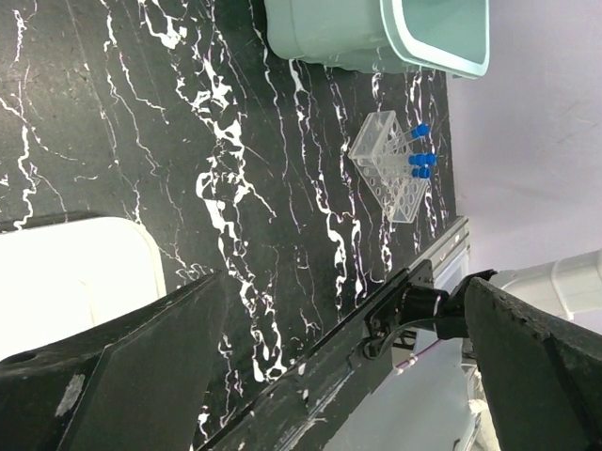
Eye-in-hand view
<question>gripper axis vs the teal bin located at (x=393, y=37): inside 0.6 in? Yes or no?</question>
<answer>no</answer>
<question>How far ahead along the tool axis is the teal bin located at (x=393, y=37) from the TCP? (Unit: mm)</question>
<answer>194 mm</answer>
